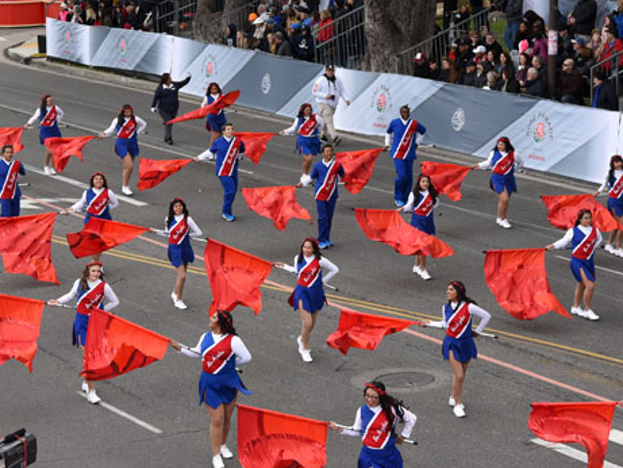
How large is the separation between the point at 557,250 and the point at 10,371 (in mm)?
8620

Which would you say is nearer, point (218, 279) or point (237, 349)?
point (237, 349)

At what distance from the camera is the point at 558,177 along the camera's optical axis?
26.6m

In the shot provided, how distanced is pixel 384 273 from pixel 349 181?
2.90 meters

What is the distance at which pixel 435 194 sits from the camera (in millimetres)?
20657

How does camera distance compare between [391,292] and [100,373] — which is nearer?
[100,373]

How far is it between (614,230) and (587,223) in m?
2.90

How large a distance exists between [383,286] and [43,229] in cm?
462

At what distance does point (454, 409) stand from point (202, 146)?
1478 cm

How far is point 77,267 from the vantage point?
21600 mm

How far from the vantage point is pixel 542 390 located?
53.4 ft

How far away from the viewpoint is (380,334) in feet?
51.2

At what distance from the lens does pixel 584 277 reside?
18662mm

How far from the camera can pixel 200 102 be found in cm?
3491

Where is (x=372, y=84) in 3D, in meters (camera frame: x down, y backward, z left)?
(-3.02, -30.11, -1.23)

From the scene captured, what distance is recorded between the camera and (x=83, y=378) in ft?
55.1

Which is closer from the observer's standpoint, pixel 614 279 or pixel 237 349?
pixel 237 349

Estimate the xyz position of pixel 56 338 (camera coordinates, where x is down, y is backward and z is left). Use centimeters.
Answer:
(129, -1854, 315)

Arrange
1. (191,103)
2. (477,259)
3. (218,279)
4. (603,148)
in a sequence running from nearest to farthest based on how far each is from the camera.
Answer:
1. (218,279)
2. (477,259)
3. (603,148)
4. (191,103)

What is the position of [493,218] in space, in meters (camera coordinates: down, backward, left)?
(-0.25, -23.92, -2.93)

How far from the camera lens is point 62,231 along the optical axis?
2347 centimetres

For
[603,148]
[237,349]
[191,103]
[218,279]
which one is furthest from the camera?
[191,103]

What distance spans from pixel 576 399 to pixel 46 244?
7.78m
